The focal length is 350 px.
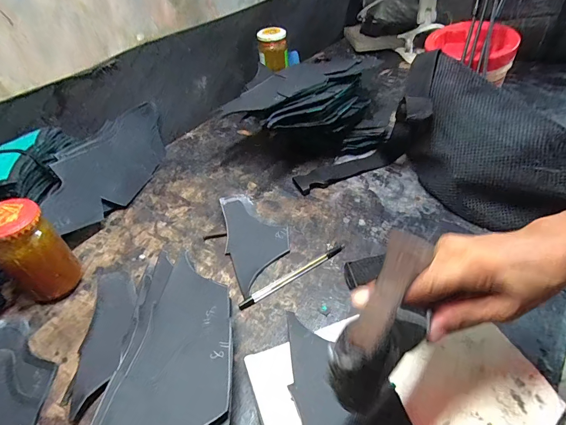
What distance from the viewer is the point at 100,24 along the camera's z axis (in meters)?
0.52

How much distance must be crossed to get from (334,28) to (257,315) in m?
0.95

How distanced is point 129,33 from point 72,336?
46.3cm

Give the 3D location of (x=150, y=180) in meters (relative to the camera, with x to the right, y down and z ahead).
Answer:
(-0.214, -0.052, 0.564)

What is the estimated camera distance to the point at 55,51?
1.606 feet

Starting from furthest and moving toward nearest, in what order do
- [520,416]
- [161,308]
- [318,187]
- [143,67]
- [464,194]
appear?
1. [143,67]
2. [318,187]
3. [464,194]
4. [161,308]
5. [520,416]

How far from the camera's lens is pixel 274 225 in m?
0.46

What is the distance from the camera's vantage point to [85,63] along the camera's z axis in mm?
522

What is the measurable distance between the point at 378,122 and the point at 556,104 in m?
0.32

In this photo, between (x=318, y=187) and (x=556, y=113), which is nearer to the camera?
(x=318, y=187)

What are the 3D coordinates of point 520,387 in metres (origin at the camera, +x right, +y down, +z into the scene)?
(0.188, 0.139, 0.277)

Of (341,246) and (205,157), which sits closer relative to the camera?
(341,246)

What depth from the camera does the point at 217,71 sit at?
0.71m

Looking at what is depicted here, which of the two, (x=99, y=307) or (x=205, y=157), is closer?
(x=99, y=307)

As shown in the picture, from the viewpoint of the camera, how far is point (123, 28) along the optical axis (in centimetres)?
55.2

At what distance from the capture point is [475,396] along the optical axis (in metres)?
0.27

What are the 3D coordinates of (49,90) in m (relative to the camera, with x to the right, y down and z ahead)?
(-0.331, -0.173, 0.494)

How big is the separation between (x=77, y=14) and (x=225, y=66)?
0.28 meters

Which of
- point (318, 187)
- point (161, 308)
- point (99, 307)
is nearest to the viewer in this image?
point (161, 308)

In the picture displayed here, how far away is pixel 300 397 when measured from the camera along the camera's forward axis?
28.3cm

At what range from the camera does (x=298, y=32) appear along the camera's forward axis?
1026 millimetres

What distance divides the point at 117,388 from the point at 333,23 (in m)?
1.05

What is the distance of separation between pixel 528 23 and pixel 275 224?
2.253 feet
